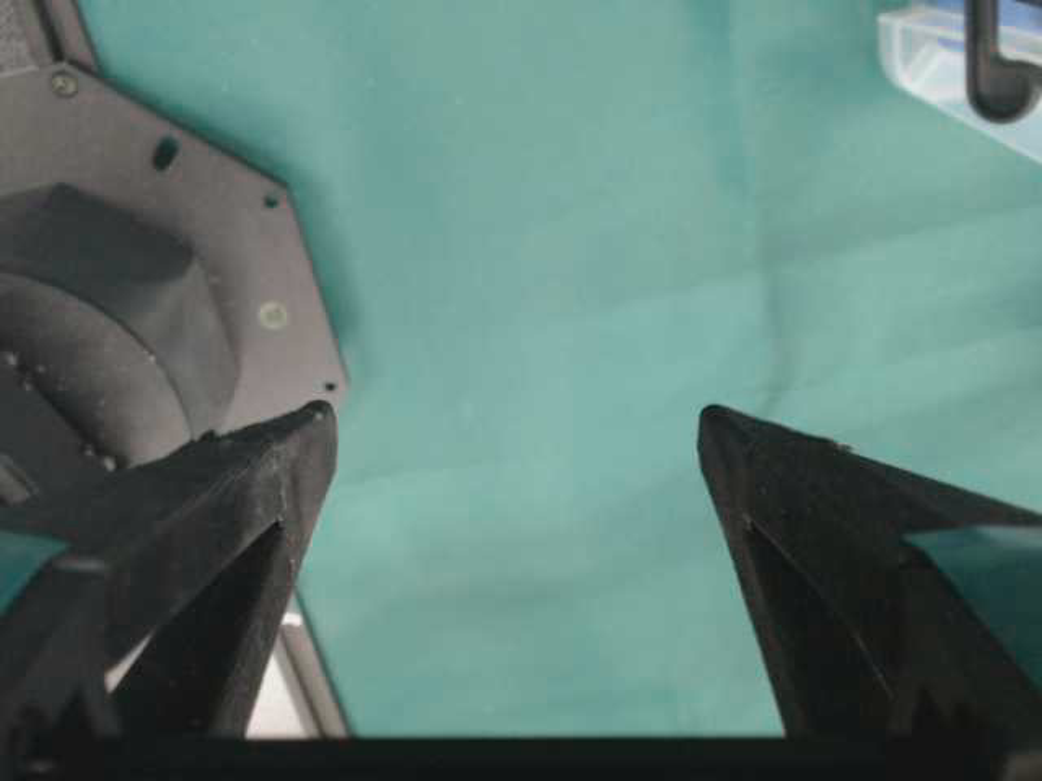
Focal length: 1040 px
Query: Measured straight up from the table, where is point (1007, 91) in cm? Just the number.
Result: 10.7
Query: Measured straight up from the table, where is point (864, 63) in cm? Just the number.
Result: 0.0
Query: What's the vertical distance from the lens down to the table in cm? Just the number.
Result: 39.6
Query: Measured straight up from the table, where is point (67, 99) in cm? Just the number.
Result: 1.5
